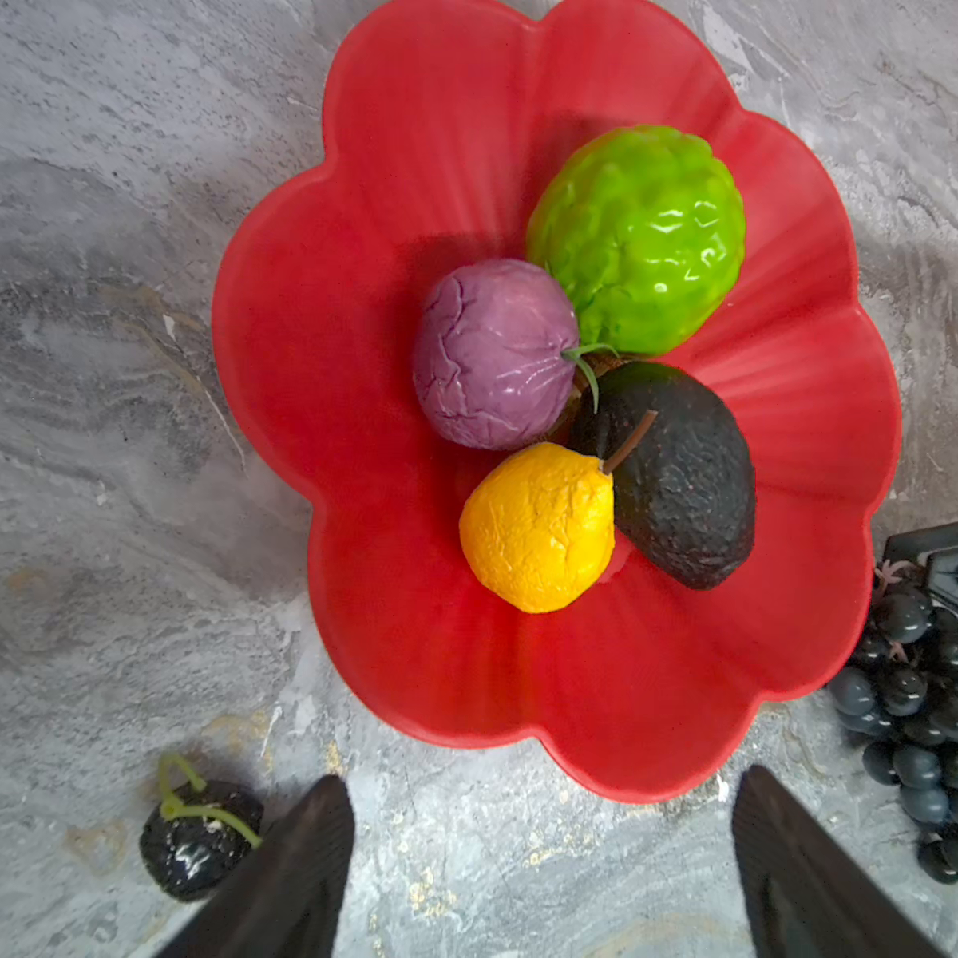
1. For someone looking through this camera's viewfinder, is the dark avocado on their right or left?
right
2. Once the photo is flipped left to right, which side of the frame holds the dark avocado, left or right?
left
